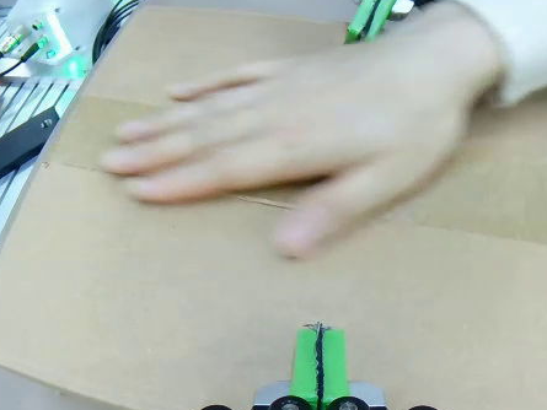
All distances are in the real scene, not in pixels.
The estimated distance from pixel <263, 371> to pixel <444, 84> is 0.148 metres.
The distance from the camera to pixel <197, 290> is 0.178 metres.
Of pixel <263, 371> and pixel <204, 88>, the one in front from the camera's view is pixel <263, 371>.
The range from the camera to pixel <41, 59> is 0.606 metres.
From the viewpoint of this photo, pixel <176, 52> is 0.259 metres away.
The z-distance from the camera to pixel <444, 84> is 0.191 metres.
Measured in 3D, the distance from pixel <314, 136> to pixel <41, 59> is 0.595 metres.
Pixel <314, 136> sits 0.193 metres from the camera.
